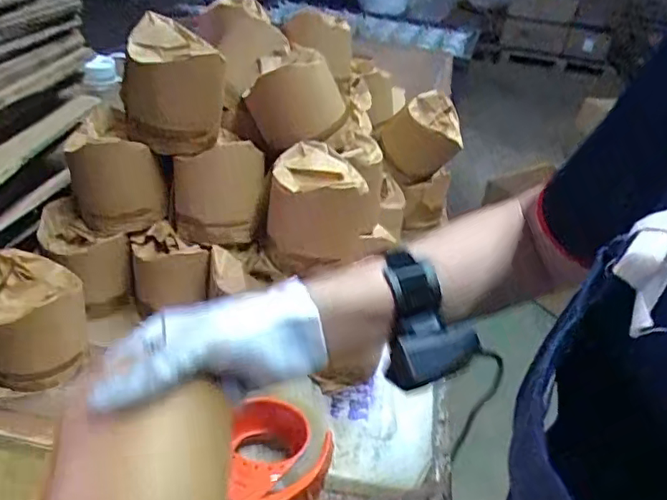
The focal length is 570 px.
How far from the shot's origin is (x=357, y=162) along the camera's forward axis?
2.183ft

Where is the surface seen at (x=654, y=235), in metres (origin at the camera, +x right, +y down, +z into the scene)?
(0.111, -0.005, 0.202)

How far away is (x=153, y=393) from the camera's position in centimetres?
31.4

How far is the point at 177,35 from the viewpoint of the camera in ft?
2.107

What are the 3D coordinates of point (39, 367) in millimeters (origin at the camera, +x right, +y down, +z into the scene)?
(-301, 120, 573)

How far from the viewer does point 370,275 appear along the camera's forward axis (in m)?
0.409

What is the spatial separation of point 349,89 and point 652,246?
2.369 ft

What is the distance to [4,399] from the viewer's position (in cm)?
56.9

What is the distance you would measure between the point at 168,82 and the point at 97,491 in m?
0.487

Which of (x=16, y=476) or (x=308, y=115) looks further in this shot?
(x=308, y=115)

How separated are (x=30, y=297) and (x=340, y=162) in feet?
1.175

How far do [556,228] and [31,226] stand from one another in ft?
1.941

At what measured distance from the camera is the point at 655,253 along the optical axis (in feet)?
0.663

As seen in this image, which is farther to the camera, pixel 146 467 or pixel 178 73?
pixel 178 73

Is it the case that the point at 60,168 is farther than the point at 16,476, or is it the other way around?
the point at 60,168

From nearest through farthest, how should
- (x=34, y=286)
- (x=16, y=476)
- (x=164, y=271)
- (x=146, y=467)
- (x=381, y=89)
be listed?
1. (x=146, y=467)
2. (x=16, y=476)
3. (x=34, y=286)
4. (x=164, y=271)
5. (x=381, y=89)

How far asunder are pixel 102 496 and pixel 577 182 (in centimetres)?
34.5

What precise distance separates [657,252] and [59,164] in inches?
26.20

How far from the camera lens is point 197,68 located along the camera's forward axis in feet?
1.993

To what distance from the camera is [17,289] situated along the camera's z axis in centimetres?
58.5

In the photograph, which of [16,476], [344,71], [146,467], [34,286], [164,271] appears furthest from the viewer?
[344,71]

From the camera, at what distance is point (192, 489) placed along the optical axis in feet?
1.015

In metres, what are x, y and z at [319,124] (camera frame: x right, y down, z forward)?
(-0.019, -0.159, 0.723)
